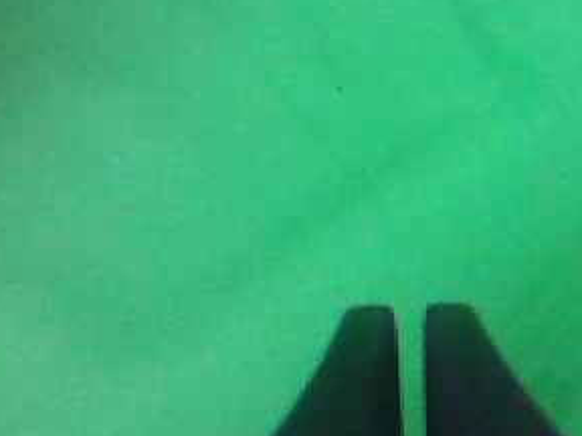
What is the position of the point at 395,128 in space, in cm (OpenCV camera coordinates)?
(2.8, -2.4, 26.7)

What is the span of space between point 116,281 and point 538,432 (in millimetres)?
181

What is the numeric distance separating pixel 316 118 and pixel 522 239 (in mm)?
64

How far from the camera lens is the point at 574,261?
0.871ft

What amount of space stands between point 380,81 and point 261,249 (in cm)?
5.5

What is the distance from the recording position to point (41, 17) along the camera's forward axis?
0.875 feet

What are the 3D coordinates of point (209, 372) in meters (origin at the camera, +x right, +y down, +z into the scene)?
(-0.020, 0.038, 0.258)

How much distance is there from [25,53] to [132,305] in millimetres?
70

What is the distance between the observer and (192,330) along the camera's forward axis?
25.9cm

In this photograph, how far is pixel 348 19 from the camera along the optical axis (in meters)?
0.270

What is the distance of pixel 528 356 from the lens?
0.862ft

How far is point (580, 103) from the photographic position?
0.269 m

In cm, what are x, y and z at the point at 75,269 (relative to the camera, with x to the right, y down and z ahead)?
(-5.3, 1.2, 25.9)

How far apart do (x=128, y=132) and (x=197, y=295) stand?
0.149ft

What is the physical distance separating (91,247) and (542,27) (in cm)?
13.3

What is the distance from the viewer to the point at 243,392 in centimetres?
25.8

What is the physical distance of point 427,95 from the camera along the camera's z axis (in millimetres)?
269

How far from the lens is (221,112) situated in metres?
0.265
